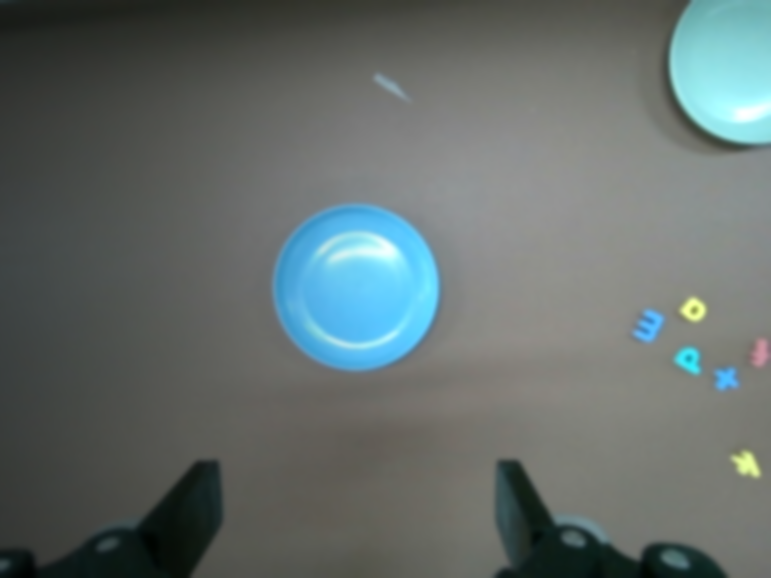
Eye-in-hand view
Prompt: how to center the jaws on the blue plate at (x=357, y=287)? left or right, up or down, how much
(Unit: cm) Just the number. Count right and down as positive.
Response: [-3.0, -3.5]

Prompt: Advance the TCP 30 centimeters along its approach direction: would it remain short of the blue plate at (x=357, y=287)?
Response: yes

